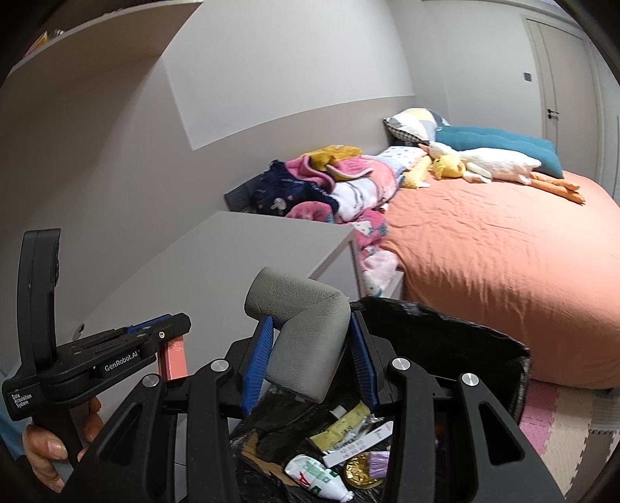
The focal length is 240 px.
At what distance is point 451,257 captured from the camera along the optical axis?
2.267 ft

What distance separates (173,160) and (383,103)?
5.116 feet

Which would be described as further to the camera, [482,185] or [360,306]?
[482,185]

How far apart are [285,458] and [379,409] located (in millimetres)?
463

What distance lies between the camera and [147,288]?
0.455 meters

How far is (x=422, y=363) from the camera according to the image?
1.230 ft

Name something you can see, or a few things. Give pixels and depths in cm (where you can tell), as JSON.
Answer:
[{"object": "yellow packet", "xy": [345, 426], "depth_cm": 38.6}, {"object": "grey foam corner guard", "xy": [306, 332], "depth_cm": 10.9}, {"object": "white tube", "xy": [318, 480]}, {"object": "black bag", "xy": [446, 329], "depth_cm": 31.1}, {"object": "gold coin", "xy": [362, 470]}, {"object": "orange cover", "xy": [504, 271], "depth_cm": 57.6}]

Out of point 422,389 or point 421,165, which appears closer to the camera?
point 422,389

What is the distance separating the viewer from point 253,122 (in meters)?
0.732

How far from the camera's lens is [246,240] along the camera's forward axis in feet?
1.617

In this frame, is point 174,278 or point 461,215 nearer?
point 174,278

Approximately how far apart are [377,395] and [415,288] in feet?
2.470

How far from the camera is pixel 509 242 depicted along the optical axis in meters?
0.646

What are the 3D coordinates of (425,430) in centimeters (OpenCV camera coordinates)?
(3.0, 4.5, 4.5)

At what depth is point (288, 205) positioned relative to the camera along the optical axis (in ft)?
2.257

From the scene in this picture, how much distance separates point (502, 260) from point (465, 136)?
121.6cm

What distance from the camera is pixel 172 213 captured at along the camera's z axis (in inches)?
23.81

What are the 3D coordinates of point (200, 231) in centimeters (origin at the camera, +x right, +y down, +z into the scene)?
(-31.5, -8.4, 62.3)
